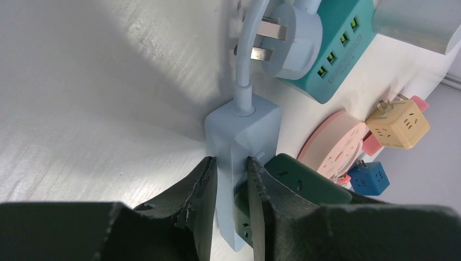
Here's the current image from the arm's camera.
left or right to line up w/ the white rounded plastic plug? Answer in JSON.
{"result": "right"}
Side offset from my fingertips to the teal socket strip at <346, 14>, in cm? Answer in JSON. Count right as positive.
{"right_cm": 6}
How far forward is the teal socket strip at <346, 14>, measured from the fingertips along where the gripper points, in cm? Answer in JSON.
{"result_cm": 4}
